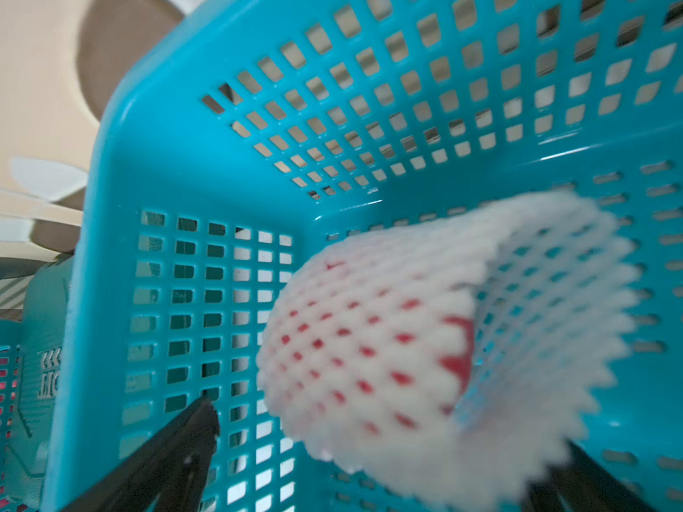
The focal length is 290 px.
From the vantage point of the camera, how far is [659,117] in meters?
0.104

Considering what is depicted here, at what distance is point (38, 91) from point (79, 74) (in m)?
0.024

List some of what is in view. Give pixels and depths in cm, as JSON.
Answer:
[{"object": "teal basket", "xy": [185, 146], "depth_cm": 13.1}]

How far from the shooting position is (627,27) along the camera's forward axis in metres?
0.084

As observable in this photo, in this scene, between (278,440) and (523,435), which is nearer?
(523,435)

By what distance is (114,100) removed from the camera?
0.118 m

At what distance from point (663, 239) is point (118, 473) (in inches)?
7.21

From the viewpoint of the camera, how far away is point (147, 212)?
129 mm

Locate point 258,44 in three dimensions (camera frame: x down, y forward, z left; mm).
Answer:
(-64, 93, 27)

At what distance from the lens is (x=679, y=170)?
0.103 metres

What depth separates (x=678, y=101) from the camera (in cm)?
9.9

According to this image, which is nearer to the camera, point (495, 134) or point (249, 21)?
point (249, 21)

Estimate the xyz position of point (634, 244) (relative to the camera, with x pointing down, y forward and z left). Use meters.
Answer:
(-0.004, 0.107, -0.115)

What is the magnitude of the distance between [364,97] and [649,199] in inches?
4.61

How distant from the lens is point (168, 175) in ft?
0.436

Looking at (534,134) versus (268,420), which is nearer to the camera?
(534,134)

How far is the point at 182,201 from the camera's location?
0.448ft

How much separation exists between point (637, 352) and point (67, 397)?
20.5cm
